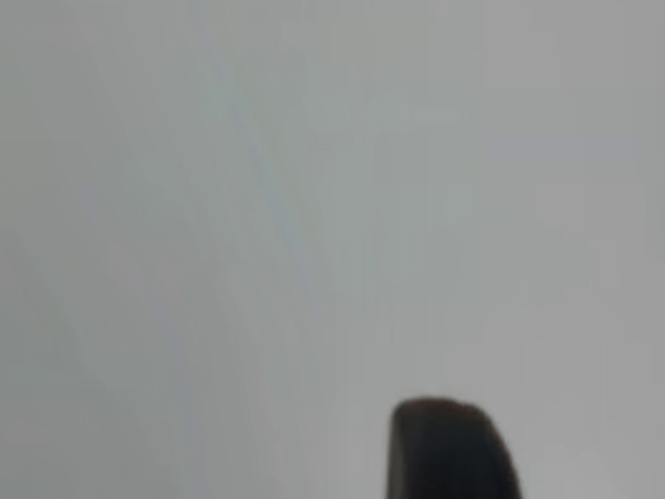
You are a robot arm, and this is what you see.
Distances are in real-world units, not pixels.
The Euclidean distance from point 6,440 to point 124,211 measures 0.086 meters.
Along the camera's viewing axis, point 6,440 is 0.476 meters out.
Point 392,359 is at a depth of 0.497 meters.
